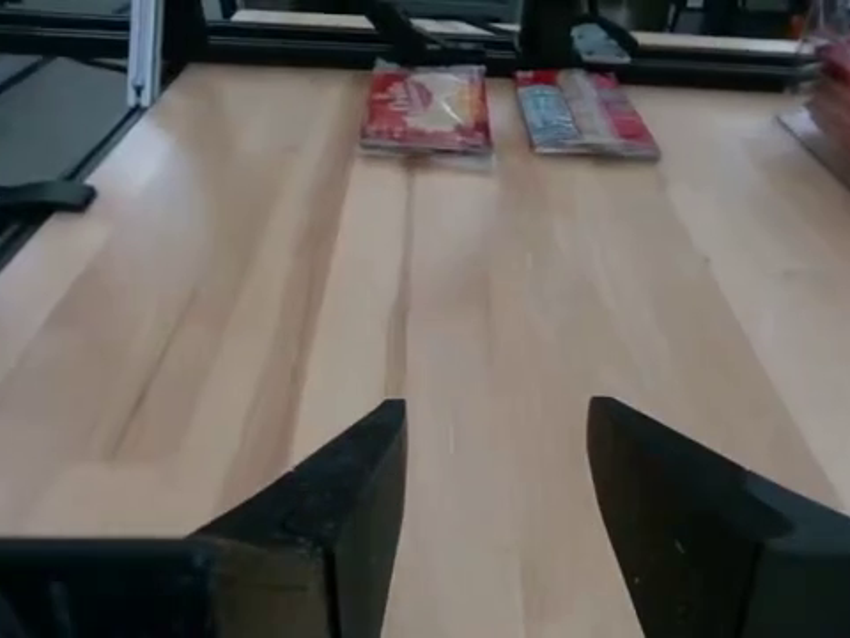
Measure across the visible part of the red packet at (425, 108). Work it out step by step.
Physical size ~ 10.0 cm
Opposite edges: (368, 107), (488, 111)
Size in the image = sqrt((488 - 368)**2 + (111 - 107)**2) = 120 px
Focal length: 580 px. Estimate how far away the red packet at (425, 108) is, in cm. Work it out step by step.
Depth = focal length * physical size / size in the image = 580 * 10.0 / 120 = 48.3 cm
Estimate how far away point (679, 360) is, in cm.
29.5
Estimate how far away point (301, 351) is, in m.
0.29
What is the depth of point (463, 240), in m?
0.36
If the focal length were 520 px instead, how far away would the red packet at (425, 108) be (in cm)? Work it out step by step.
Depth = focal length * physical size / size in the image = 520 * 10.0 / 120 = 43.3 cm
